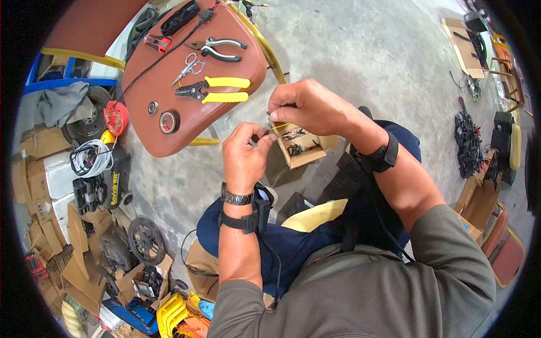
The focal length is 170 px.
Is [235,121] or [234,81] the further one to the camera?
[235,121]

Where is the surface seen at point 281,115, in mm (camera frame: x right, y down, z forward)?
(10, -86, 253)

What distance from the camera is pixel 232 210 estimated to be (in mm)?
299

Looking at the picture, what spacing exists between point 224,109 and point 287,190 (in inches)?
22.57

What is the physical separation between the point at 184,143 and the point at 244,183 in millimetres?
215

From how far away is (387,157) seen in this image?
21.1 centimetres

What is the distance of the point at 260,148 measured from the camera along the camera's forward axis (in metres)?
0.289

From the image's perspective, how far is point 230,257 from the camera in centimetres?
30.3

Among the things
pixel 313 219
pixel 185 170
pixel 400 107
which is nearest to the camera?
pixel 313 219

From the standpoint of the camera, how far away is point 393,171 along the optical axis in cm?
22.1

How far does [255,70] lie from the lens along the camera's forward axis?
291 mm

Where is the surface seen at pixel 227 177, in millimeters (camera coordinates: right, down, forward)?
(-84, 10, 297)

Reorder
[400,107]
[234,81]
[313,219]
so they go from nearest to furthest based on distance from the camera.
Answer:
[234,81]
[313,219]
[400,107]

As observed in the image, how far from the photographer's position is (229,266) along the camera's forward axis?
30.1 centimetres

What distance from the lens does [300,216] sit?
1.870ft

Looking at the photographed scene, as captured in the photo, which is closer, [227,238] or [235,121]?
[227,238]

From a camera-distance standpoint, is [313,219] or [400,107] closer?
[313,219]

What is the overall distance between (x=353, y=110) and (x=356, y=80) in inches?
23.62

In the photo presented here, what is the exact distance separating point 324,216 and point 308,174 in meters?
0.286

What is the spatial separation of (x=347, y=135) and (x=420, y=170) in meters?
0.143

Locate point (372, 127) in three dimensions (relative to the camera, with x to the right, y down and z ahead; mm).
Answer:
(141, -64, 215)

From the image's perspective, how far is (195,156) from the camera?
2.843ft

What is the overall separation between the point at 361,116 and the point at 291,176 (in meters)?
0.598
